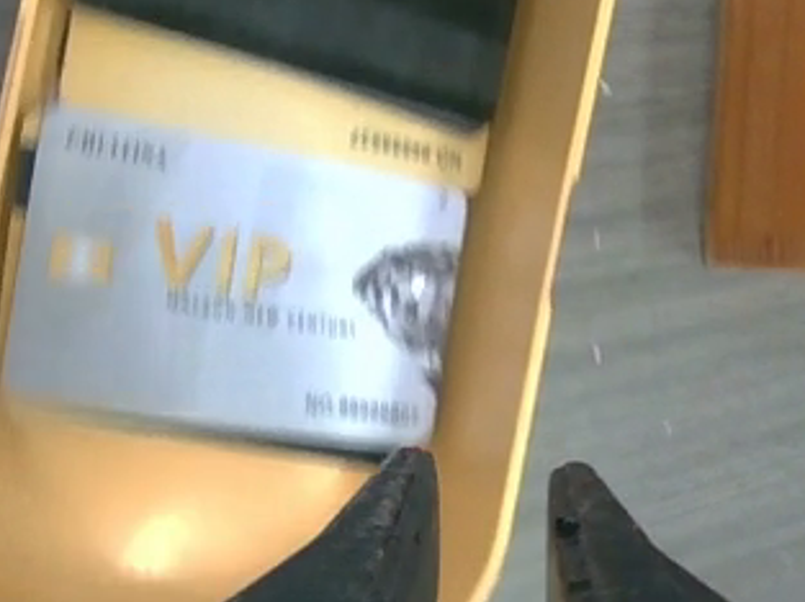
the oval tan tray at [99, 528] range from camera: 21.4 cm.
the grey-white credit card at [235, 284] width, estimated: 5.6 cm.
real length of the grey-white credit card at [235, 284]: 8.3 cm.
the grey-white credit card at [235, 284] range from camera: 21.6 cm.
